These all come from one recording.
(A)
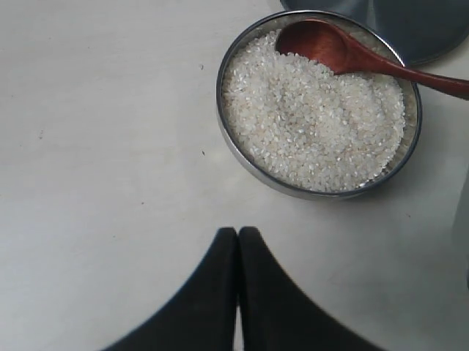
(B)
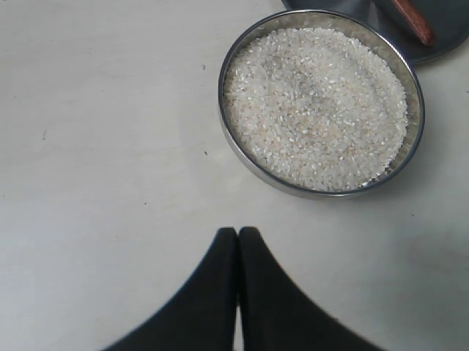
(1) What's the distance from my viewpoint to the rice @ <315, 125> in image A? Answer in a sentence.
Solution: It's roughly 243 millimetres from the lens.
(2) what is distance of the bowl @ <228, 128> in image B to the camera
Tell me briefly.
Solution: Approximately 224 millimetres.
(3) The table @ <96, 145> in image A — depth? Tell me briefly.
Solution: 281 millimetres or so.
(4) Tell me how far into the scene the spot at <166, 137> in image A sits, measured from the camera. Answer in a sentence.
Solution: Its depth is about 289 millimetres.
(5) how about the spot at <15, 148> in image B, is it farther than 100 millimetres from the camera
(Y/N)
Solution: Y.
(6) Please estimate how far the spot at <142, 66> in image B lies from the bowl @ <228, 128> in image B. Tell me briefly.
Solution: Best guess: 127 millimetres.
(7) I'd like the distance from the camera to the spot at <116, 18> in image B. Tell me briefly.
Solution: Depth: 321 millimetres.
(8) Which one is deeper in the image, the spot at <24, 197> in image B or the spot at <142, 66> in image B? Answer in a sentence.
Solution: The more distant is the spot at <142, 66> in image B.
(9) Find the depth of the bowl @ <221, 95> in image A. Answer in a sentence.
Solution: That's 232 millimetres.
